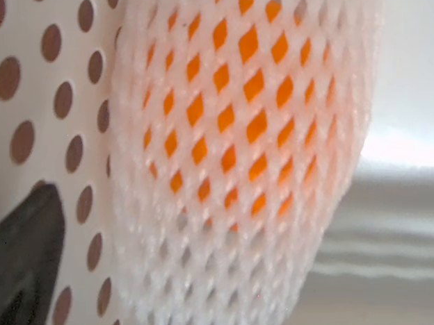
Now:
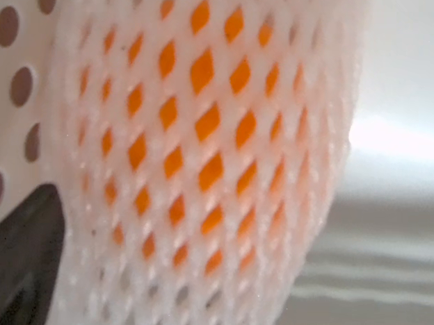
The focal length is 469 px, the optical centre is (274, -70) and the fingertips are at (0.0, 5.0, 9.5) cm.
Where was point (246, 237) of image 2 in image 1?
[285, 183]
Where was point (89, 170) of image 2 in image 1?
[151, 127]
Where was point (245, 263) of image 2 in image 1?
[284, 207]
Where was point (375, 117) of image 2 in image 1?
[392, 103]
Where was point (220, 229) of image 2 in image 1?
[264, 175]
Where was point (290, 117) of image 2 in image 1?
[321, 84]
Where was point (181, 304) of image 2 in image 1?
[230, 242]
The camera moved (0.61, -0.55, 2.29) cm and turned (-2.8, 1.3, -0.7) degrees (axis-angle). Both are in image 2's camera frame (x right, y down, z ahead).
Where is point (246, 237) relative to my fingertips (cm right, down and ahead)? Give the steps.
Match in image 1: (285, 183)
Lens distortion: small
Without the rotation = (285, 183) rotated by (2.8, -1.3, 0.7) degrees = (271, 154)
Disparity in y = 154 − 237 = -83 px
Pixels from centre = 154 − (-70) = 224 px
Depth = (focal length × move down − pixels from centre × move ahead) ÷ disparity = (469 × (-0.55) − 224 × 2.29) ÷ (-83) = (-257.95 − 512.96) ÷ (-83) = -770.91 ÷ (-83) = 9.3 cm
Right of the camera ≈ -0.6 cm
Down from the camera ≈ 5.7 cm
Offset = (right, down, depth) − fingertips = (-0.6, 5.7, 9.3) − (0.0, 5.0, 9.5) = (-0.6, 0.7, -0.2) cm
Is that point where the fingertips would close? yes
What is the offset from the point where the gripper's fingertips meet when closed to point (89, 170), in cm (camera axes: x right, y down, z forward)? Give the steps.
Match in image 1: (151, 127)
Lens distortion: small
Without the rotation = (151, 127) rotated by (2.8, -1.3, 0.7) degrees = (140, 100)
Disparity in y = 100 − 170 = -70 px
Pixels from centre = 100 − (-70) = 170 px
Depth = (focal length × move down − pixels from centre × move ahead) ÷ disparity = (469 × (-0.55) − 170 × 2.29) ÷ (-70) = (-257.95 − 389.3) ÷ (-70) = -647.25 ÷ (-70) = 9.2 cm
Right of the camera ≈ -3.7 cm
Down from the camera ≈ 4.4 cm
Offset = (right, down, depth) − fingertips = (-3.7, 4.4, 9.2) − (0.0, 5.0, 9.5) = (-3.7, -0.6, -0.3) cm
Is that point where the fingertips would close? maybe
